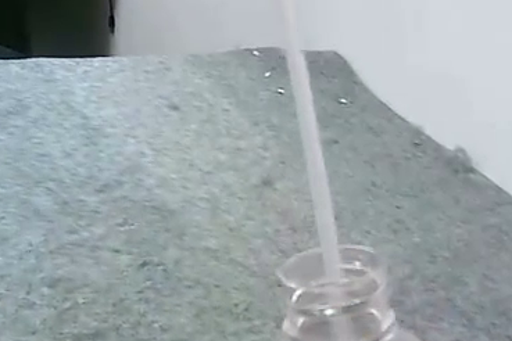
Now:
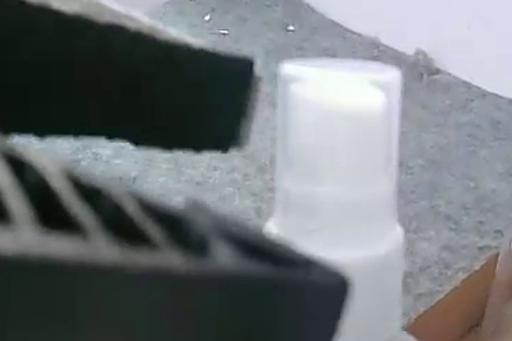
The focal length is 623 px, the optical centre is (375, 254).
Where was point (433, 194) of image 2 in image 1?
[451, 286]
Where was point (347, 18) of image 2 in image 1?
[396, 103]
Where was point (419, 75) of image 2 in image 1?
[455, 170]
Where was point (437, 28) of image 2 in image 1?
[480, 131]
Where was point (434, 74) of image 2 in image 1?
[469, 172]
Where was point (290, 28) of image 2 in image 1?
[343, 101]
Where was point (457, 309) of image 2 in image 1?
out of view
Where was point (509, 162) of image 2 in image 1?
out of view
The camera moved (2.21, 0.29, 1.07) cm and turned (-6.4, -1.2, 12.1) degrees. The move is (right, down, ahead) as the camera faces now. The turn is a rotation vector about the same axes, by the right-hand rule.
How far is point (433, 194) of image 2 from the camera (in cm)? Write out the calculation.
In image 1: (451, 286)
Lens distortion: small
With the camera's turn undone = (451, 286) rotated by (6.4, 1.2, -12.1) degrees = (462, 199)
Disparity in x = 462 - 433 = 29 px
Pixels from centre = 462 - 375 = 87 px
Depth = (focal length * move right - pixels from centre * move ahead) / disparity = (623 * 2.21 - 87 * 1.07) / 29 = (1376.83 - 93.09) / 29 = 1283.74 / 29 = 44.3 cm
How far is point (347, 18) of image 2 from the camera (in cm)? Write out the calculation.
In image 1: (396, 103)
Lens distortion: small
With the camera's turn undone = (396, 103) rotated by (6.4, 1.2, -12.1) degrees = (369, 25)
Disparity in x = 369 - 347 = 22 px
Pixels from centre = 369 - 375 = -6 px
Depth = (focal length * move right - pixels from centre * move ahead) / disparity = (623 * 2.21 - (-6) * 1.07) / 22 = (1376.83 - (-6.42)) / 22 = 1383.25 / 22 = 62.9 cm
